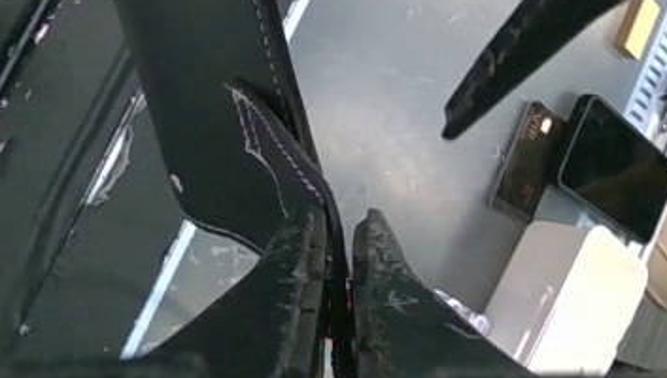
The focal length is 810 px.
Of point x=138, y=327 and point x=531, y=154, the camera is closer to point x=138, y=327.
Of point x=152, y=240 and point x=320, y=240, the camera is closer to point x=320, y=240.
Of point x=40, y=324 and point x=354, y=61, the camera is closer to point x=40, y=324.
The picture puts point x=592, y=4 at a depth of 10 centimeters.
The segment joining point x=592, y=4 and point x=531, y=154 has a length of 54 centimeters.
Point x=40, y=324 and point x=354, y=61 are 24 centimeters apart.
